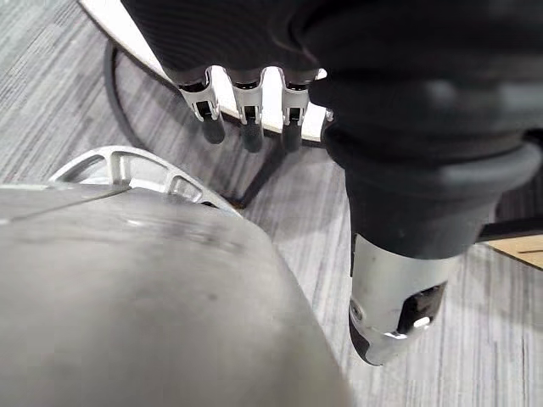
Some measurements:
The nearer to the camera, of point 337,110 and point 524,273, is point 337,110.
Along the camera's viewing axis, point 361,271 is eighty-four millimetres out.
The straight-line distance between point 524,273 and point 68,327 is one thousand one hundred thirty-eight millimetres.
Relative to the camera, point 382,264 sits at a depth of seventy-five millimetres.
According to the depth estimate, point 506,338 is seven hundred forty millimetres from the camera.
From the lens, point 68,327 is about seventy-eight millimetres away.
